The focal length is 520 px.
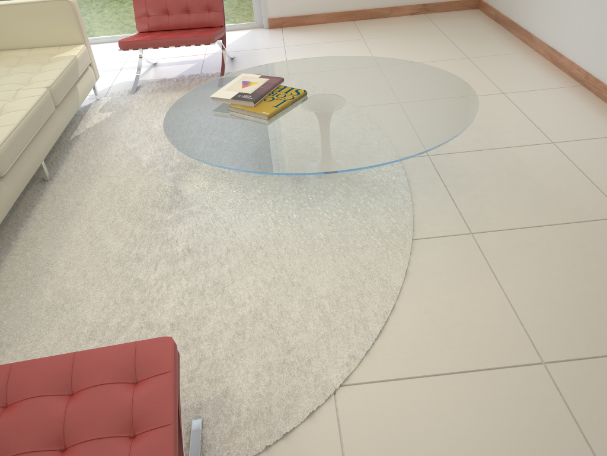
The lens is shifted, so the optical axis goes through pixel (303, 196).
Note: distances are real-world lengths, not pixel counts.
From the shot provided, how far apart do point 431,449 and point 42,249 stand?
1.88m

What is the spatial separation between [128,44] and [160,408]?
10.1 ft

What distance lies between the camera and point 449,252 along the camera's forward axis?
222 cm

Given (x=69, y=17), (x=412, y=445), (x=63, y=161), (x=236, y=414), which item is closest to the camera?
(x=412, y=445)

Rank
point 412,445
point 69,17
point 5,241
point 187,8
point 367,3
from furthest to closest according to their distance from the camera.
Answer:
1. point 367,3
2. point 187,8
3. point 69,17
4. point 5,241
5. point 412,445

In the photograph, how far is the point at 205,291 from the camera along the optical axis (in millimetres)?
2121

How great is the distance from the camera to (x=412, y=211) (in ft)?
8.10

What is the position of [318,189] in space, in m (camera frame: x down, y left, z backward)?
(-0.04, -0.07, -2.68)

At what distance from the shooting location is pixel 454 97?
2536 millimetres

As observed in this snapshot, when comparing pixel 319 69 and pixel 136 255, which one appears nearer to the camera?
pixel 136 255

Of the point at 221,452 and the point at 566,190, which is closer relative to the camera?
the point at 221,452

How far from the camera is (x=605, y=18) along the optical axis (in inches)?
126

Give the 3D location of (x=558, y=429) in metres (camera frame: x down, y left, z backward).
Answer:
(0.68, -0.75, -1.54)

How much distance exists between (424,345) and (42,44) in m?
3.23

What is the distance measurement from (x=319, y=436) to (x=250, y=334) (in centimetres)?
46

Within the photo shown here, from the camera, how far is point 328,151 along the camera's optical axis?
2189mm

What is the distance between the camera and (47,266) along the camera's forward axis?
2.32 m

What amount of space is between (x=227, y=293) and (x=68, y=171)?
150cm

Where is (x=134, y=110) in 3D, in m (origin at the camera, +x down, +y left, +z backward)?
(-0.61, 1.18, -3.69)

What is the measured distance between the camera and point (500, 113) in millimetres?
3246

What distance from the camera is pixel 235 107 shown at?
2.57m

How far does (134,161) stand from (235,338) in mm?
1552

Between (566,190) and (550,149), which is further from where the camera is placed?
(550,149)
